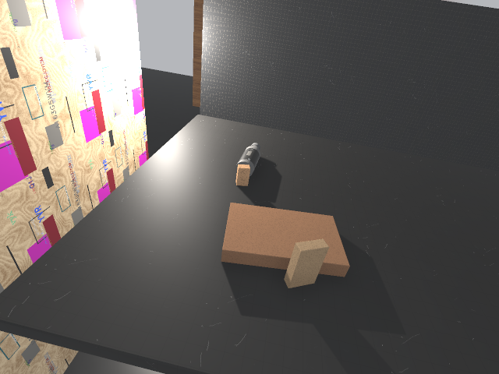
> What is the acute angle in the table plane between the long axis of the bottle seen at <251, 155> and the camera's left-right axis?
77°
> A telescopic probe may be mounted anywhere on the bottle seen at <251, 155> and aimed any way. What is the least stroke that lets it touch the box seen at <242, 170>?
18 millimeters
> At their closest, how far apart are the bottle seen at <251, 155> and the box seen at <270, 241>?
156 millimeters
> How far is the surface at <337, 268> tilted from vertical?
2°
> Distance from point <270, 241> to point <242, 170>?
231 millimeters
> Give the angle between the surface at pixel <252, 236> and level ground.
0°
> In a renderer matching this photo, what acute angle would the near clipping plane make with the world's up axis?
33°
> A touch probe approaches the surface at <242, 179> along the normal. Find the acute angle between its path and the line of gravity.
90°
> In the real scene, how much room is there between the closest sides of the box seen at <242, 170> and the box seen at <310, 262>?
290 millimeters
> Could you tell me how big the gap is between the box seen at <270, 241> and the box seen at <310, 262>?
4 millimeters
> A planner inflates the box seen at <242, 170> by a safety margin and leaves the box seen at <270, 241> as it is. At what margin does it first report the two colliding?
115 millimeters
